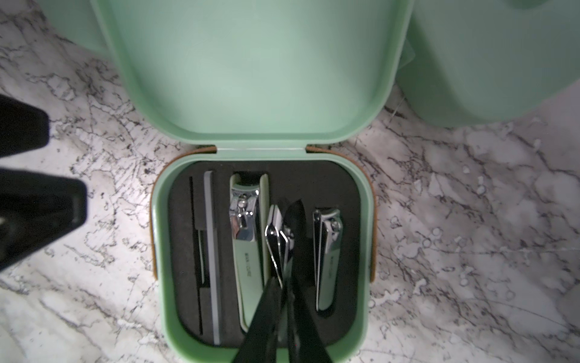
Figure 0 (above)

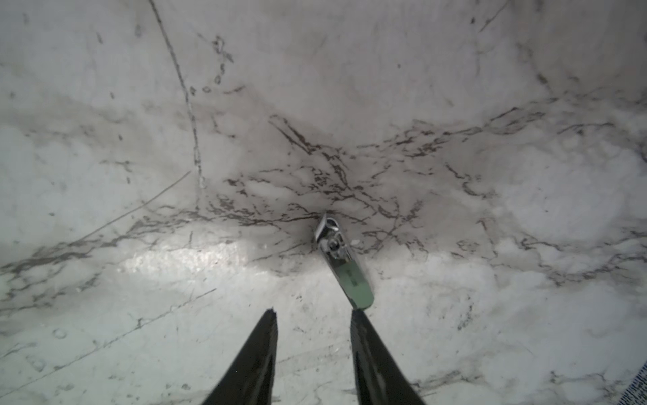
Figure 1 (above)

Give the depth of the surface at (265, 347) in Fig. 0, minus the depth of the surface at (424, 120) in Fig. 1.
-3.2 centimeters.
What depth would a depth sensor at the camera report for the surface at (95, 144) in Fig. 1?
Around 8.5 centimeters.
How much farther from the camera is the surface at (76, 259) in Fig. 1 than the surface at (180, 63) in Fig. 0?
2.0 centimeters.
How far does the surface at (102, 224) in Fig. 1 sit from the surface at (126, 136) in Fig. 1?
Around 3.7 centimeters.
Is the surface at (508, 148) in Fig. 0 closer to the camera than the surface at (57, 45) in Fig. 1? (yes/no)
No.
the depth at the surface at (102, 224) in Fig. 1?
Around 9.4 centimeters.
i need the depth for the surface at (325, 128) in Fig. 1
Around 9.5 centimeters.
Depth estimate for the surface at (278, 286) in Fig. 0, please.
Around 9.2 centimeters.
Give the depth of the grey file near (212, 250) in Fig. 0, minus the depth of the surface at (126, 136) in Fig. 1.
2.1 centimeters.
